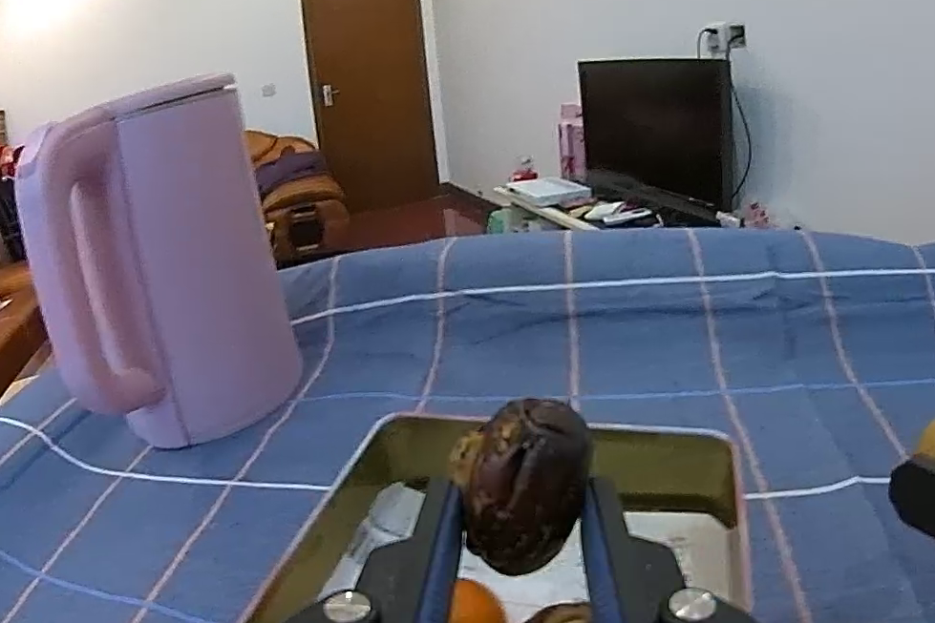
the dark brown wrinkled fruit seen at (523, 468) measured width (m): 0.025
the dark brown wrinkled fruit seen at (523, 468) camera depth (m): 0.108
